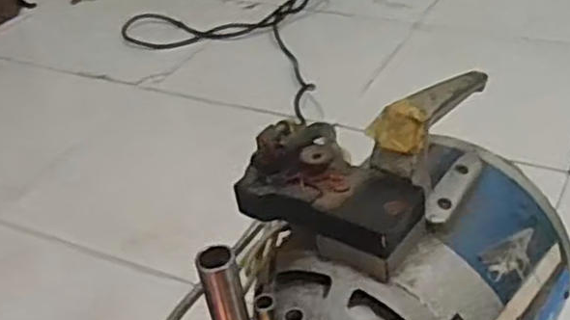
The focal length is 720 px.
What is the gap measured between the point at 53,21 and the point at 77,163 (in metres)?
0.560

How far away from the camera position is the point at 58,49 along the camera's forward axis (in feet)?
5.050

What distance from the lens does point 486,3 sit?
1479 millimetres

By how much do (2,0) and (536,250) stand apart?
5.227 feet

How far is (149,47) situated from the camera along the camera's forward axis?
1.499 m

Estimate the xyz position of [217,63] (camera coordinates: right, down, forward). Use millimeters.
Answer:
(-130, -192, 1426)

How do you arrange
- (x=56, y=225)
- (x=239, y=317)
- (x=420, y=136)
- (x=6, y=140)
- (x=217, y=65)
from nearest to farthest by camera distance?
(x=239, y=317)
(x=420, y=136)
(x=56, y=225)
(x=6, y=140)
(x=217, y=65)

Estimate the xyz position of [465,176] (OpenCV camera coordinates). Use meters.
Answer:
(0.098, 0.009, 0.383)

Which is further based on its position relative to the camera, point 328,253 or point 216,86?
point 216,86

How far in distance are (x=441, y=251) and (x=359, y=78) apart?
3.254 ft

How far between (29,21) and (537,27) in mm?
1137

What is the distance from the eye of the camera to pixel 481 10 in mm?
1484

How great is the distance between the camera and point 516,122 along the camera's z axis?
1498 mm

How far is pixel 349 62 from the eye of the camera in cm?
136.8

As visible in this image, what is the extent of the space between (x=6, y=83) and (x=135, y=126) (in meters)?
0.300

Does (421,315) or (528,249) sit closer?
(421,315)

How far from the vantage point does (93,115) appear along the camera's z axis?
1.347m

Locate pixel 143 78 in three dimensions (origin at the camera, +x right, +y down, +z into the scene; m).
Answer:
(-0.271, -0.159, 1.416)

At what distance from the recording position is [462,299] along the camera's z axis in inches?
13.47

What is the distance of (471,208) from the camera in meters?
0.372

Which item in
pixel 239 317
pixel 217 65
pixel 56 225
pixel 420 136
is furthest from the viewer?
pixel 217 65

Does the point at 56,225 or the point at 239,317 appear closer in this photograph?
the point at 239,317

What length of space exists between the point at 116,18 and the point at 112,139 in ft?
1.468
